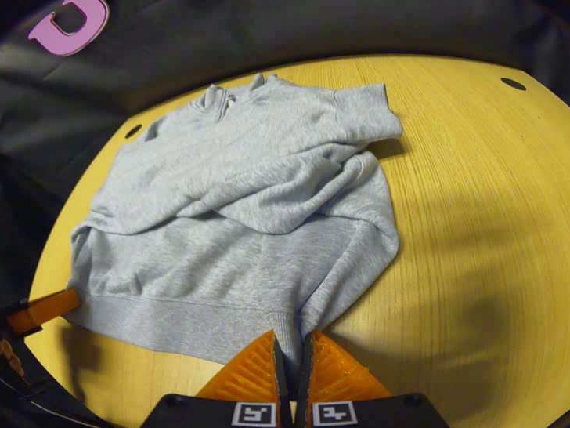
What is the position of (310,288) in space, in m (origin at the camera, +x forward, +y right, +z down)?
(0.164, 0.017, 0.057)

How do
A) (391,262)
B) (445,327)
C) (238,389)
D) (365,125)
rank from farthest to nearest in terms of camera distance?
(365,125) > (391,262) > (445,327) > (238,389)

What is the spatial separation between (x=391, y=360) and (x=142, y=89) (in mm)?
739

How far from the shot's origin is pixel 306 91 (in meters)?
0.305

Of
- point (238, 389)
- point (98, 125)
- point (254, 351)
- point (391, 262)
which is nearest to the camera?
point (238, 389)

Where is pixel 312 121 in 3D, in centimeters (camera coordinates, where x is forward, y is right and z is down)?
(24.0, 2.7, -10.8)

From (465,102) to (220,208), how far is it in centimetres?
37.3

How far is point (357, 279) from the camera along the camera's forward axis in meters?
0.170

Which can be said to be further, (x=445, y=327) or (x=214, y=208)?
(x=214, y=208)

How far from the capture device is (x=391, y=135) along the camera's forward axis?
0.212 m

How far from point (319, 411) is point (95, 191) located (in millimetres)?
548

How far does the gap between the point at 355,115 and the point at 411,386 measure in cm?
27.2

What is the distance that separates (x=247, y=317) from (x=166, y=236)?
13.0 cm

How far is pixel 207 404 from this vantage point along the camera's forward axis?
5.8cm

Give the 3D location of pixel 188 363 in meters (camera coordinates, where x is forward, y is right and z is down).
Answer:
(0.172, -0.087, 0.146)

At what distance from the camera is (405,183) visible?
0.219 meters

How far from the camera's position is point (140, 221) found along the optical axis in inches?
10.10

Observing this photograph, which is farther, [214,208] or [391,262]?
[214,208]

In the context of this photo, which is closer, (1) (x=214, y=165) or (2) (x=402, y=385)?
(2) (x=402, y=385)

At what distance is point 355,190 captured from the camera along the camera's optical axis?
0.216 meters

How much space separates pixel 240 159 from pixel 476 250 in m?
0.232

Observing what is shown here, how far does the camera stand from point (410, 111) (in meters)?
0.278

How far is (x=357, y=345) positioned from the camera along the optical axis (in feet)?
0.495
